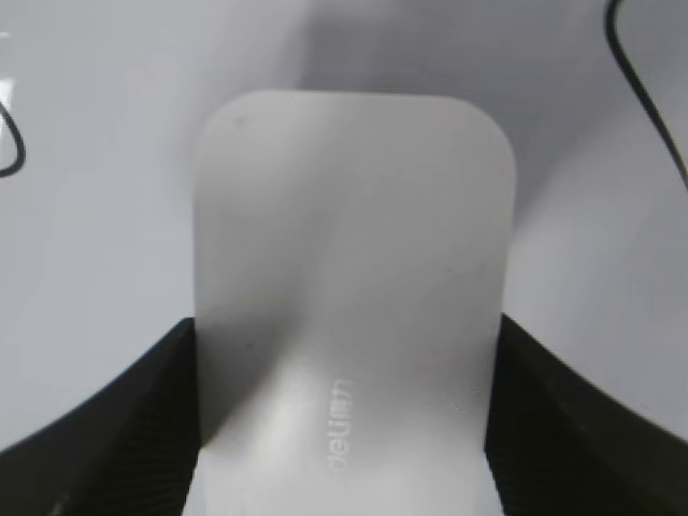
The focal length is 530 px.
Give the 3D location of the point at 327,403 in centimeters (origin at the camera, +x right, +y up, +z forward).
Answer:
(-0.4, -3.6, 11.6)

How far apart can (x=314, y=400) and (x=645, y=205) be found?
0.118m

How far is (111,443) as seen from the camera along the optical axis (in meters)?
0.071

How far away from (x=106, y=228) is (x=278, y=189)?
0.098 meters

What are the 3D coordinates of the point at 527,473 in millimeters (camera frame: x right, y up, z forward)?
(31, -40, 90)

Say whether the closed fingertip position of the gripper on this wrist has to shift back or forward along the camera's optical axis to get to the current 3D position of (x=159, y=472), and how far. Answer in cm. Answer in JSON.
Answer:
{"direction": "back", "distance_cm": 3.5}

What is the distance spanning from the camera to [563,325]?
17.7 centimetres

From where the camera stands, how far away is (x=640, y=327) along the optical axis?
0.574 feet

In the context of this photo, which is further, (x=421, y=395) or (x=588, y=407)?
(x=421, y=395)

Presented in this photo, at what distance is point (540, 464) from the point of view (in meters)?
0.085

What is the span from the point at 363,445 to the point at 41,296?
0.132 m

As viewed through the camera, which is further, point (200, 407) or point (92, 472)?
point (200, 407)

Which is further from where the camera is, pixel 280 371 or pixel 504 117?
pixel 504 117

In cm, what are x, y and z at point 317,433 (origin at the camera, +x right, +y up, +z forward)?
(-0.6, -4.4, 11.9)

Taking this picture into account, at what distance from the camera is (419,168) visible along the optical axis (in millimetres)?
102

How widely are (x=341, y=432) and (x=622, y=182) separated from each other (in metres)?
0.113

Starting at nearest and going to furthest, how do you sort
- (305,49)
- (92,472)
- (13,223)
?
(92,472) < (305,49) < (13,223)

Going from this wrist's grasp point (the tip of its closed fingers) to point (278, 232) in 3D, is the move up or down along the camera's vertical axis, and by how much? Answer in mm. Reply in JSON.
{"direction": "up", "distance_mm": 27}

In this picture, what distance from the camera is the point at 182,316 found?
185 millimetres

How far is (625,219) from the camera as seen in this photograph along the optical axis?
6.48 inches

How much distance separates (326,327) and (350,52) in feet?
0.280

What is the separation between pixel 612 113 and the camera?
15.5 centimetres

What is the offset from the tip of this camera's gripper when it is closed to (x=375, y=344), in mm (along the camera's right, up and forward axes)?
(7, 3, -9)

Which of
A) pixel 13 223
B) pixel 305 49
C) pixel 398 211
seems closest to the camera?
pixel 398 211

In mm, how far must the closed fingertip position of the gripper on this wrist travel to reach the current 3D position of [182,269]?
81

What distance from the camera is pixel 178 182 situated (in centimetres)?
17.0

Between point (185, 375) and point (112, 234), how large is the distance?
9.6 cm
